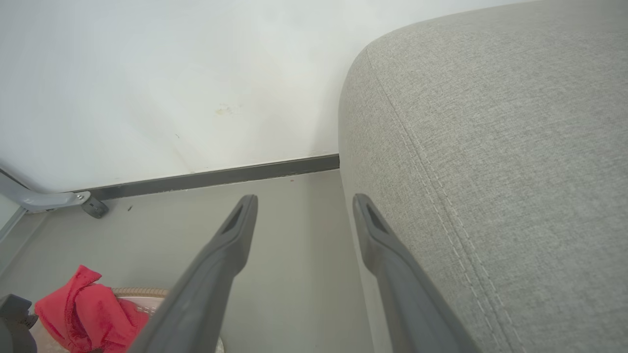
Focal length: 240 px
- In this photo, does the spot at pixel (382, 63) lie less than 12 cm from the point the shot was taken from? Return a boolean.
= false
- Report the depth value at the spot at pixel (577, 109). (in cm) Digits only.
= 13.4
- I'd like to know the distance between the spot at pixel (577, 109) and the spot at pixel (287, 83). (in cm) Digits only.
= 40.7
